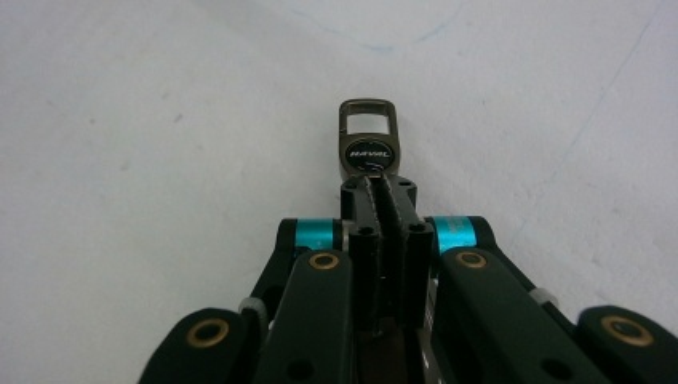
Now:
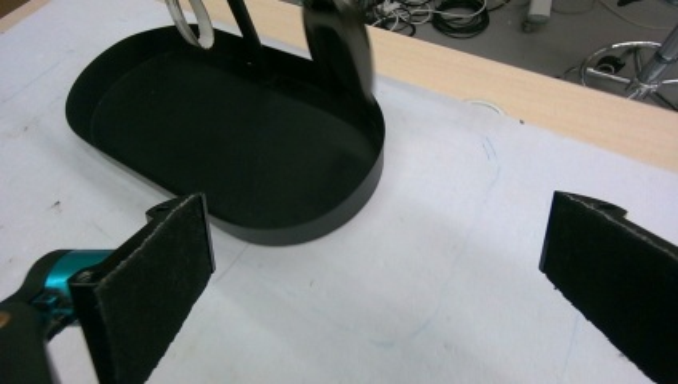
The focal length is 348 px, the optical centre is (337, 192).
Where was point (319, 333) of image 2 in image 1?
[299, 36]
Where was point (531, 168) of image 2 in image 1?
out of view
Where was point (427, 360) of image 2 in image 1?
[434, 66]
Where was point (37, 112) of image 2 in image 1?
out of view
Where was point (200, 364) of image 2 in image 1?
[153, 66]
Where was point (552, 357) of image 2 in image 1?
[601, 67]
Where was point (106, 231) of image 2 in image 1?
out of view
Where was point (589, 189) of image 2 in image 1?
out of view
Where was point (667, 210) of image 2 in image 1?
out of view
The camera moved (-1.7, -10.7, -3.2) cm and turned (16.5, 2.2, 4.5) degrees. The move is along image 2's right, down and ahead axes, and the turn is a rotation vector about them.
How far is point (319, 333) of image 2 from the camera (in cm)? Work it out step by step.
Match in image 1: (299, 36)
Lens distortion: small
With the camera's turn undone = (299, 36) rotated by (-16.5, -2.2, -4.5) degrees = (281, 148)
Parallax in y = 148 - 333 = -185 px
Pixels from centre = 148 - 192 = -44 px
Depth = (focal length × move down - pixels from centre × move ahead) / parallax = (348 × (-10.7) - (-44) × (-3.2)) / (-185) = (-3723.6 - 140.8) / (-185) = -3864.4 / (-185) = 20.9 cm
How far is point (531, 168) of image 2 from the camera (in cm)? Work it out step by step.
Match in image 1: out of view, so can't triangulate
Depth ≈ 24.9 cm
